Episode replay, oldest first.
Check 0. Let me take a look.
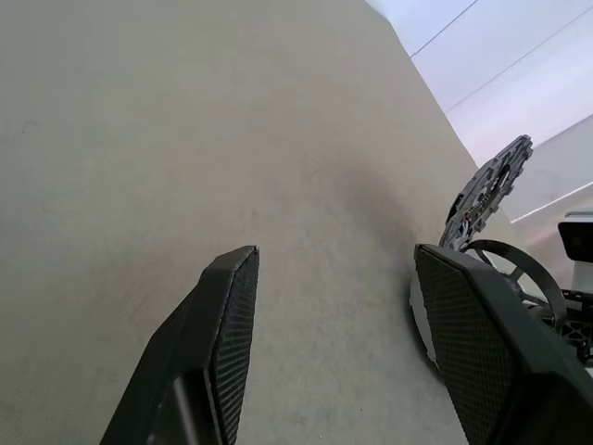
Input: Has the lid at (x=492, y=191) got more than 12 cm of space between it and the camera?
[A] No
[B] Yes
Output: B
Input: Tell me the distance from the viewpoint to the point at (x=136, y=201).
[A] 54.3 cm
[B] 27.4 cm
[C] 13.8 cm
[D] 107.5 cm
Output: C
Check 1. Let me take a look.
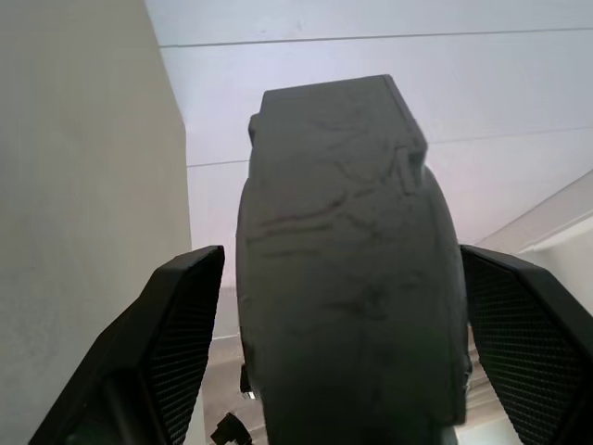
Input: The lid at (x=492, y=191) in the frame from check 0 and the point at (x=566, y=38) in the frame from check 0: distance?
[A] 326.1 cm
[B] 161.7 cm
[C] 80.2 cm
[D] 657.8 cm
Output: C
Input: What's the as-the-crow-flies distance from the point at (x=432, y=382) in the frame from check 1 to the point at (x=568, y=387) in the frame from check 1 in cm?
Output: 2.3 cm
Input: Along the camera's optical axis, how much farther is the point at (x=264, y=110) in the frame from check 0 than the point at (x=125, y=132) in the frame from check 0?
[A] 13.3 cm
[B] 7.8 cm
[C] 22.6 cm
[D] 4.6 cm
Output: B
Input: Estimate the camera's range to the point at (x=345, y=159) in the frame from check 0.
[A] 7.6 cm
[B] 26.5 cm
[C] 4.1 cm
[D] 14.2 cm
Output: B
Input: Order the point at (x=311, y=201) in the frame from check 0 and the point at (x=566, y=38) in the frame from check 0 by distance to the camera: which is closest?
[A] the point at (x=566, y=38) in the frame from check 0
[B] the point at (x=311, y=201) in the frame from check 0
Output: B
